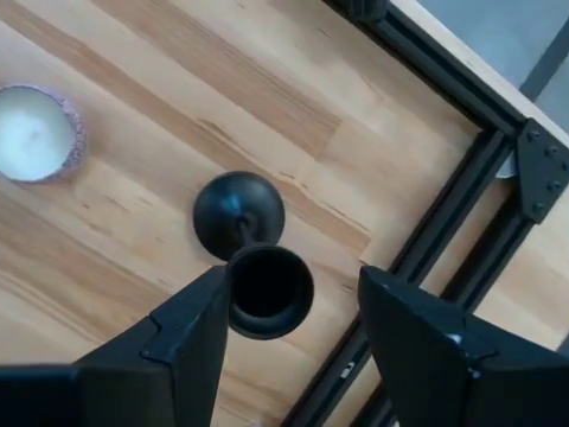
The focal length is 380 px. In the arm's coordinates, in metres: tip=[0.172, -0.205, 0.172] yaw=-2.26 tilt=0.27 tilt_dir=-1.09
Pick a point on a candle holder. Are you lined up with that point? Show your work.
Candle holder: at (240, 215)
Spot straight below the gripper: (289, 260)
Error right in the image ≈ -0.009 m
Error up in the image ≈ -0.003 m
Image right, in the arm's axes = (cos(yaw), sin(yaw)) = (cos(-2.26), sin(-2.26)) = (-0.636, -0.772)
Image up, in the arm's axes = (-sin(yaw), cos(yaw)) = (0.772, -0.636)
Move = error right × image right + error up × image up = -0.009 × (-0.636, -0.772) + (-0.003) × (0.772, -0.636) = (0.003, 0.009) m
Target = tip + move = (0.172, -0.205) + (0.003, 0.009) = (0.175, -0.196) m
Distance to move = √(0.003² + 0.009²) = 0.009 m
Lined up (within 0.02 m)? 0.009 < 0.02, so yes
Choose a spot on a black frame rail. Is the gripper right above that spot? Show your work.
Black frame rail: at (513, 136)
Spot straight below the gripper: (289, 260)
Error right in the image ≈ 0.204 m
Error up in the image ≈ 0.057 m
Image right, in the arm's axes = (cos(yaw), sin(yaw)) = (cos(-2.26), sin(-2.26)) = (-0.636, -0.772)
Image up, in the arm's axes = (-sin(yaw), cos(yaw)) = (0.772, -0.636)
Move = error right × image right + error up × image up = 0.204 × (-0.636, -0.772) + 0.057 × (0.772, -0.636) = (-0.086, -0.194) m
Target = tip + move = (0.172, -0.205) + (-0.086, -0.194) = (0.086, -0.399) m
Distance to move = √((-0.086)² + (-0.194)²) = 0.212 m
Lined up (within 0.02 m)? 0.212 ≥ 0.02, so no
